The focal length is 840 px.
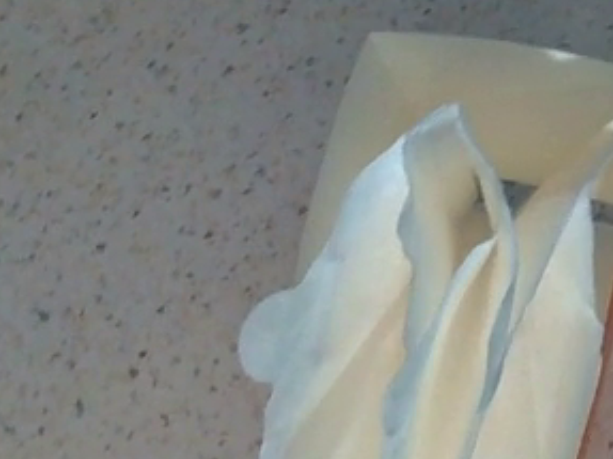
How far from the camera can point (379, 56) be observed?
141 millimetres

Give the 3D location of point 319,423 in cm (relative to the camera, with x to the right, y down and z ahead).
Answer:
(0.2, 3.4, 14.6)

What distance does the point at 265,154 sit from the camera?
269 mm

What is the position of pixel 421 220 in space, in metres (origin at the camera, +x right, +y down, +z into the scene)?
(0.018, -0.001, 0.131)

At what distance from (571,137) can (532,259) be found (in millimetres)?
20

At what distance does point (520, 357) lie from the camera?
0.129 meters

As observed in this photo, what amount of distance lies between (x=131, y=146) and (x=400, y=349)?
0.172 m

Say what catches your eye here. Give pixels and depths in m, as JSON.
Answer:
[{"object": "coffee filters", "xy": [443, 387], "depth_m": 0.132}]

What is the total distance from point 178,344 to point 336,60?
10.1 cm

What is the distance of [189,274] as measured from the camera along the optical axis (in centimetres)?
26.8

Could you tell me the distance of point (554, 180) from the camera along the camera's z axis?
12.8cm

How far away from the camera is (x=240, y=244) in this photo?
0.869 feet

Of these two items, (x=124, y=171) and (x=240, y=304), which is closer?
(x=240, y=304)

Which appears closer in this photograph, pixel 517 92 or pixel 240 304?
pixel 517 92

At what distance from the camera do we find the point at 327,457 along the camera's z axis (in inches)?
5.88

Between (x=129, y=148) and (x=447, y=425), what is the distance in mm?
178

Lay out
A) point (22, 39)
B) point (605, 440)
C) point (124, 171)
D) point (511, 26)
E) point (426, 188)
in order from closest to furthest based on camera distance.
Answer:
point (426, 188), point (605, 440), point (511, 26), point (124, 171), point (22, 39)

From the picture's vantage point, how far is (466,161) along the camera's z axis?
0.131 metres
